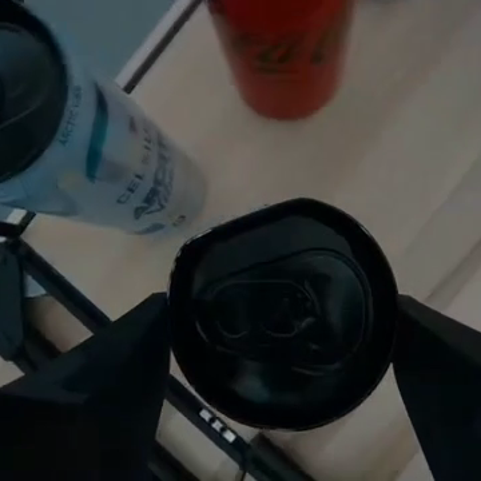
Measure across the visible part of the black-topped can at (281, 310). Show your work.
True size ≈ 5.2 cm
Edges: (246, 215), (324, 424)
Size in pixels = √((324 − 246)² + (424 − 215)²) = 223 px
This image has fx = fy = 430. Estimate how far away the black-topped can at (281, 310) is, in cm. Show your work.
Depth = focal length × true size / size in pixels = 430 × 5.2 / 223 = 10.0 cm
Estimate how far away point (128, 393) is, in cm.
6.9
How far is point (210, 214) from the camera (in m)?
0.27
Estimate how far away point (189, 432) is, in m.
0.30
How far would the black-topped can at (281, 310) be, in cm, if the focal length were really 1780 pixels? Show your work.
Depth = focal length × true size / size in pixels = 1780 × 5.2 / 223 = 41.5 cm
